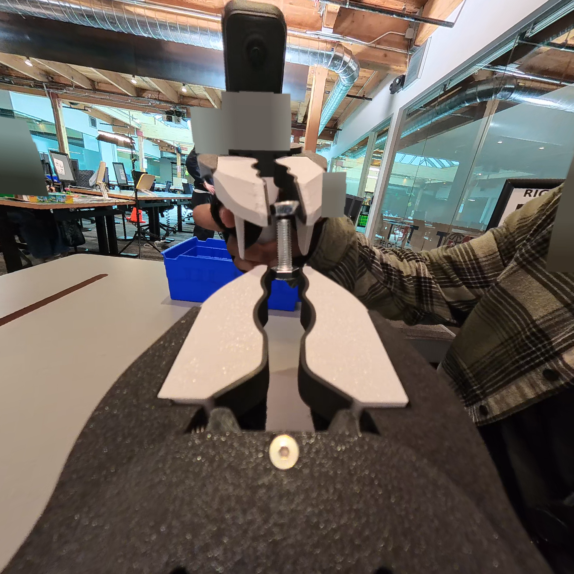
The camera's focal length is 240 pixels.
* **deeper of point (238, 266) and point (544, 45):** point (544, 45)
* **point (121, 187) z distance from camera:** 12 ft
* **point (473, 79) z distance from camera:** 10 ft
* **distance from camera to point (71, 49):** 11 ft
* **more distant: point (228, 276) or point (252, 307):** point (228, 276)
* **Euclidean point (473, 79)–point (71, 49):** 18 ft
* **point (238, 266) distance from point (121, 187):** 15 ft
